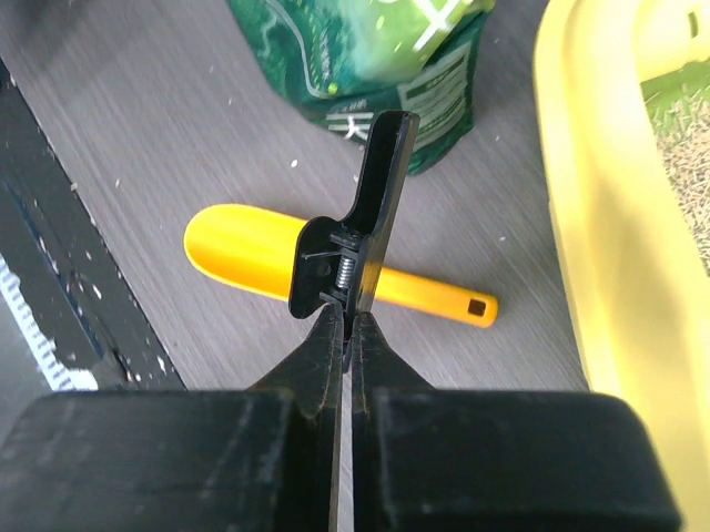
Input: Point (83, 306) or point (310, 146), which one's closer?
Output: Point (310, 146).
Input: How far off is point (118, 359) from whoever took this picture?
Output: 0.397 m.
Input: Give the depth of point (361, 376) relative to the camera.
Output: 0.089 m.
